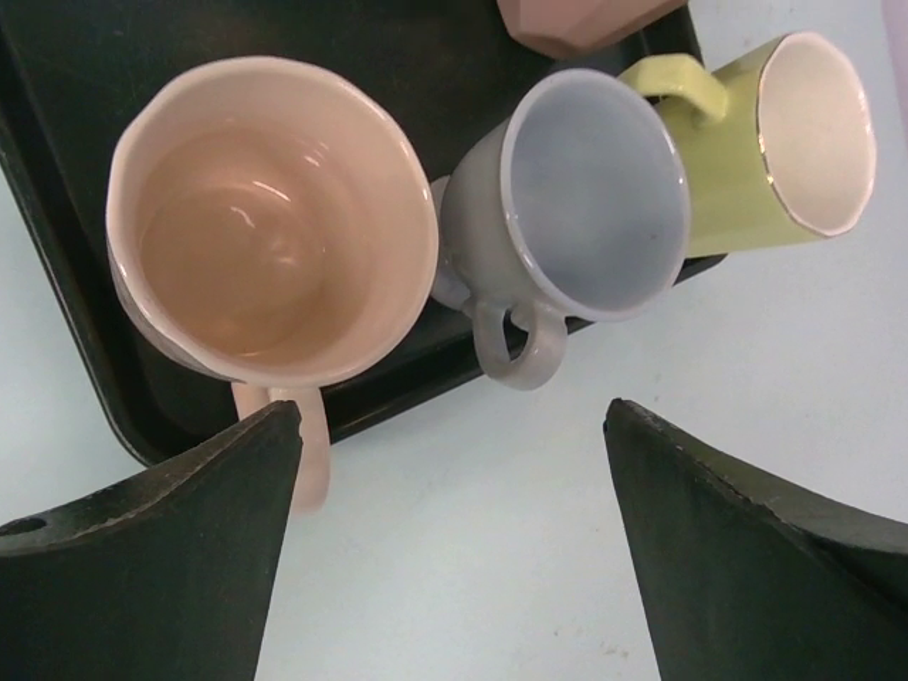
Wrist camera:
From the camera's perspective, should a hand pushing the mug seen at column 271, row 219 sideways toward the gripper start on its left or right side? left
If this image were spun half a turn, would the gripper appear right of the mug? no
